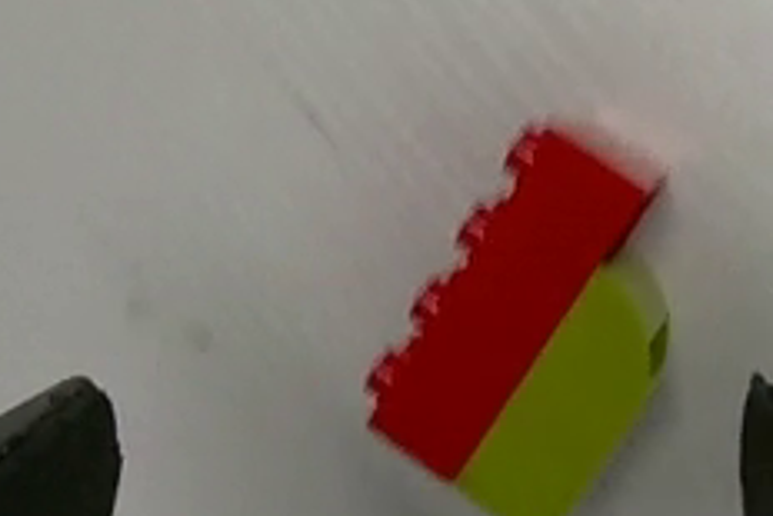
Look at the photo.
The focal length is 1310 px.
Query: To remove the red lego seen at (534, 244) from the shot by discarding one half, left or right, which half goes?
Result: Right
Query: When a scanner sweeps this picture from top to bottom, does it reach the red lego seen at (534, 244) later than the yellow-green lego seen at (564, 421)?
Result: No
